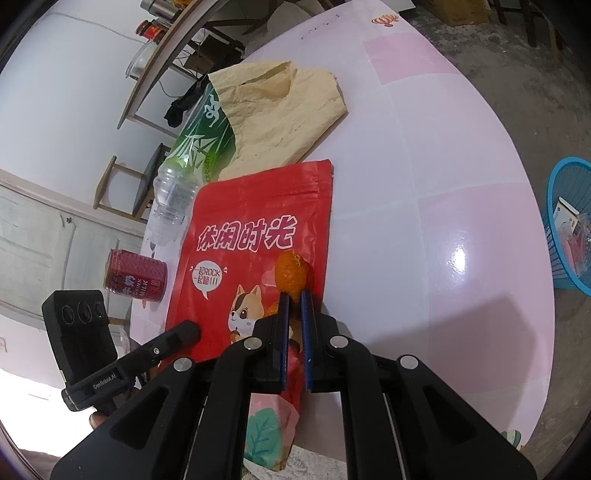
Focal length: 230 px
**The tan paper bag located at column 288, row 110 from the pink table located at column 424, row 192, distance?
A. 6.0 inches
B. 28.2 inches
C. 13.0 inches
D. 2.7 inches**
A

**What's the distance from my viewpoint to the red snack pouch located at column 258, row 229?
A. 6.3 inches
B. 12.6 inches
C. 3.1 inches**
A

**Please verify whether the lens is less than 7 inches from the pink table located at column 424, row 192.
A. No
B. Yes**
B

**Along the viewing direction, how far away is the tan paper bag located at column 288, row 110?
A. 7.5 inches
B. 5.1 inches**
A

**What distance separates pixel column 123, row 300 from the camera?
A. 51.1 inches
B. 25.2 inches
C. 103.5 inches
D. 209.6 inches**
A

